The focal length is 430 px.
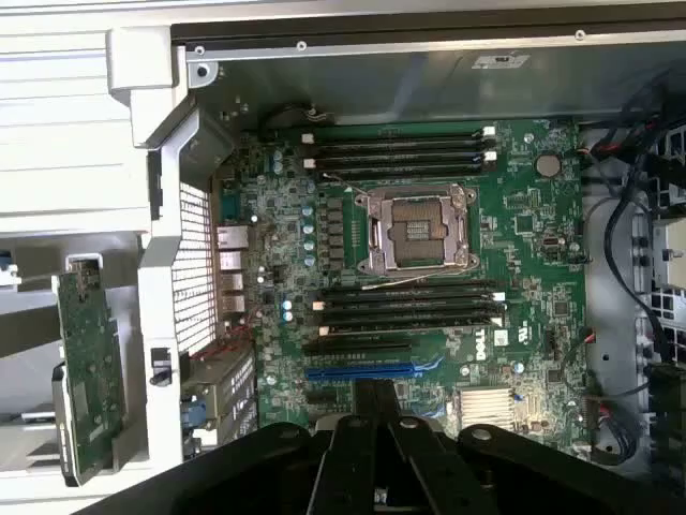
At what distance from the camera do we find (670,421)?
33.0 centimetres

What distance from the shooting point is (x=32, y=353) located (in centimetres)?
37.0

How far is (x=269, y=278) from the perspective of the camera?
355 millimetres

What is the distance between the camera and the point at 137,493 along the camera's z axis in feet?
0.260

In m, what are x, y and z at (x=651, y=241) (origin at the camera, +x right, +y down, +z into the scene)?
(0.257, -0.017, 0.350)

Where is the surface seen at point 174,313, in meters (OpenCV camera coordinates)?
(-0.083, 0.025, 0.208)

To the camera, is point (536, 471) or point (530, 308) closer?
point (536, 471)

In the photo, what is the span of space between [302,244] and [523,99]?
202 millimetres

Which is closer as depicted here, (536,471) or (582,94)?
(536,471)

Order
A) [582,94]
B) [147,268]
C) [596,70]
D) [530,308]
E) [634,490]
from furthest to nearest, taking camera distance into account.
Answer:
[530,308]
[582,94]
[596,70]
[147,268]
[634,490]

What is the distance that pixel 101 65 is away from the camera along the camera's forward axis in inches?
14.69

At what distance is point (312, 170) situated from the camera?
346mm

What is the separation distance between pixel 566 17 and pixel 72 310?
35.9 cm

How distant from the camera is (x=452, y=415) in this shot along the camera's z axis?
1.182 feet

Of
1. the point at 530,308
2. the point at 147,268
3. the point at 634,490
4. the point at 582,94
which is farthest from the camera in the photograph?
the point at 530,308

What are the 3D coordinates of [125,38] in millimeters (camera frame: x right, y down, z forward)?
(-106, -109, 204)

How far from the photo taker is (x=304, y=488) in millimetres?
102

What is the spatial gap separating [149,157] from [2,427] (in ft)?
0.976

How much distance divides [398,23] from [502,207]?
197 millimetres

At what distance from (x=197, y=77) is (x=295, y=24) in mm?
55

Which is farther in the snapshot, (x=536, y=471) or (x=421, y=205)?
(x=421, y=205)

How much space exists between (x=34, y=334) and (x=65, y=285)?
0.066 m

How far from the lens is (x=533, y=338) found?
0.360m
